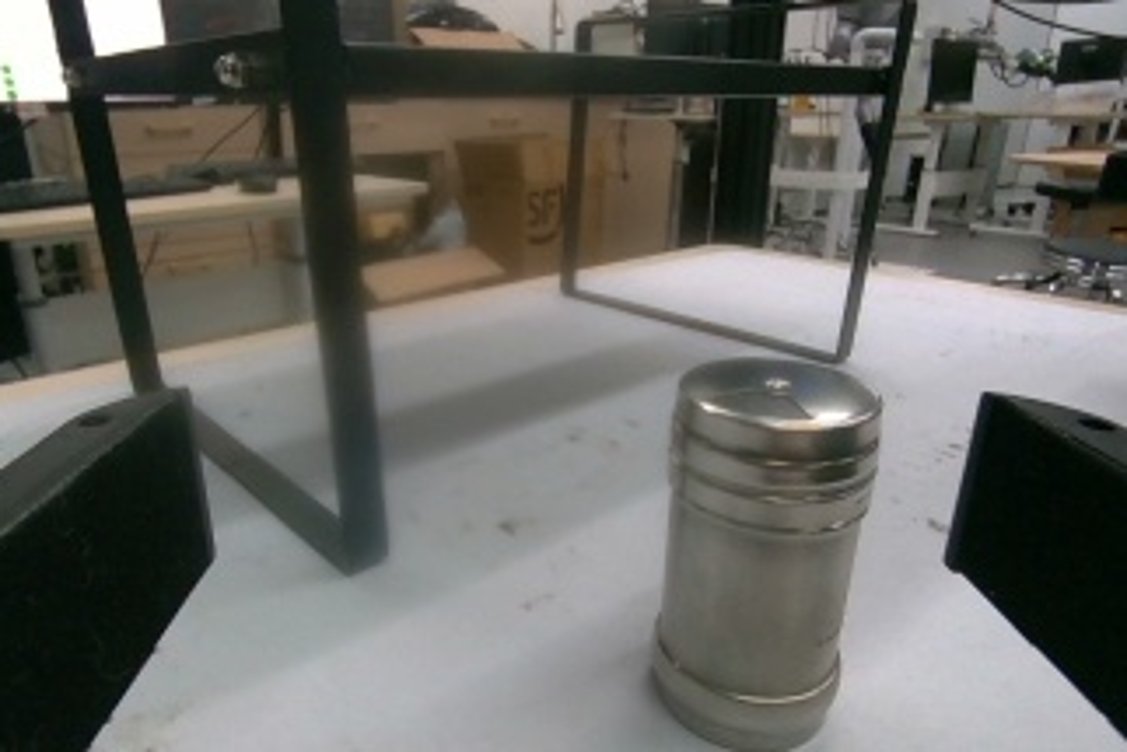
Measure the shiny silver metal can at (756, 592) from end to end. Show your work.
Actual size ~ 8.4 cm
Edge pixels: (737, 745), (785, 363)
Size in the image = sqrt((785 - 737)**2 + (745 - 363)**2) = 385 px
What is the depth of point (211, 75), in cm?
21.2
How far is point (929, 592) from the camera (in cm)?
22.2
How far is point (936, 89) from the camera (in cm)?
439.5
